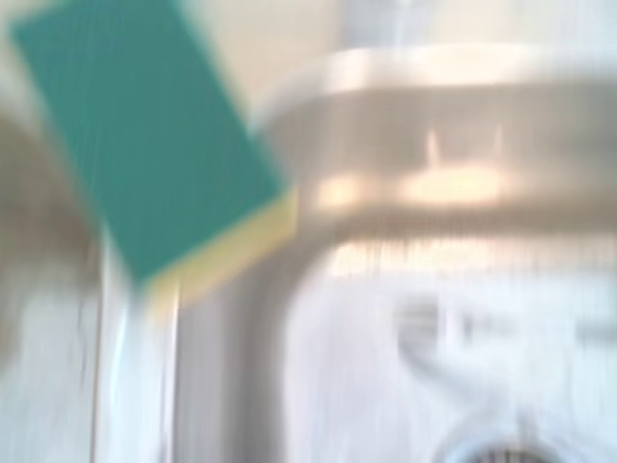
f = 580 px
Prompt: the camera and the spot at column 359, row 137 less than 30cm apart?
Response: no

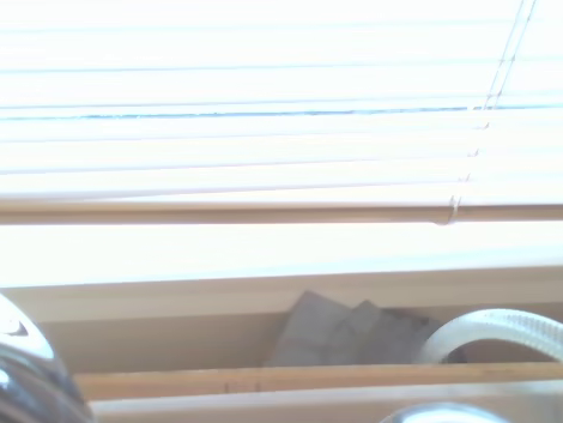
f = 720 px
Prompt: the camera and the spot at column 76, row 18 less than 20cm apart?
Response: no

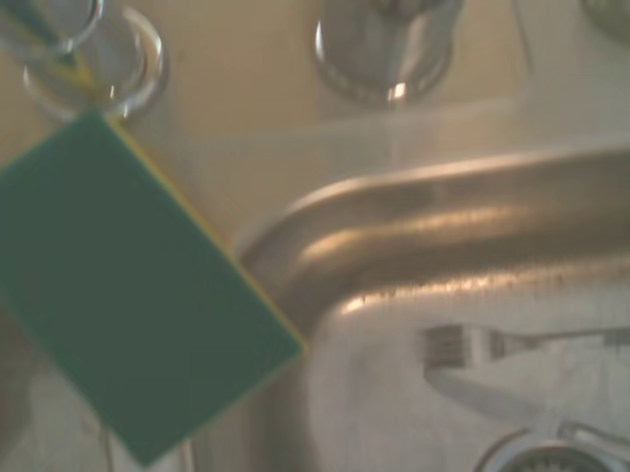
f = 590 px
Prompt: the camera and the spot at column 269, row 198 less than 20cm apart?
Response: no

